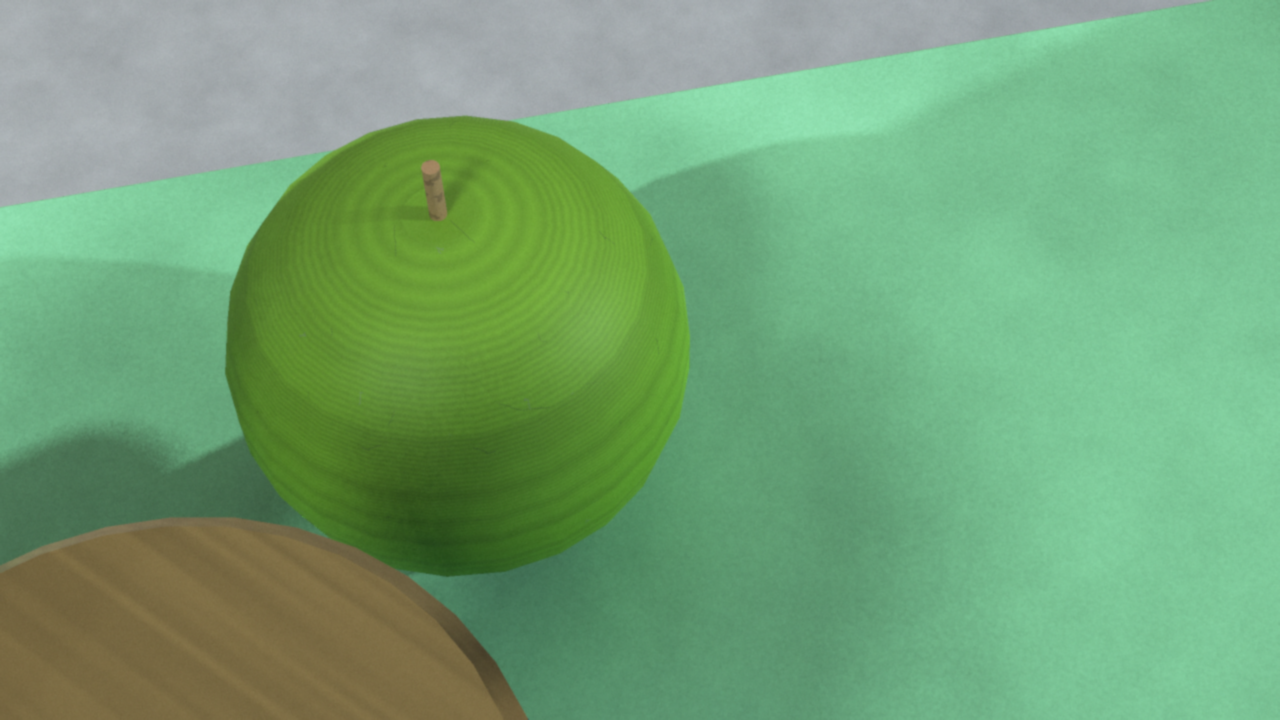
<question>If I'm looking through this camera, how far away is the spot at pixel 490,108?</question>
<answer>59.5 in</answer>
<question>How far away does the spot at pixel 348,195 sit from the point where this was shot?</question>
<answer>10.4 in</answer>
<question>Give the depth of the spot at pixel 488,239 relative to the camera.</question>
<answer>10.1 in</answer>
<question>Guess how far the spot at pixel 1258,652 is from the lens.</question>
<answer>11.5 in</answer>
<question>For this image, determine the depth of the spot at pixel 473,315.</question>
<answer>10.0 in</answer>
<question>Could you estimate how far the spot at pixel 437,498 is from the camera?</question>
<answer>10.2 in</answer>
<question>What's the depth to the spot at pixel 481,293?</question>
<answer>10.0 in</answer>
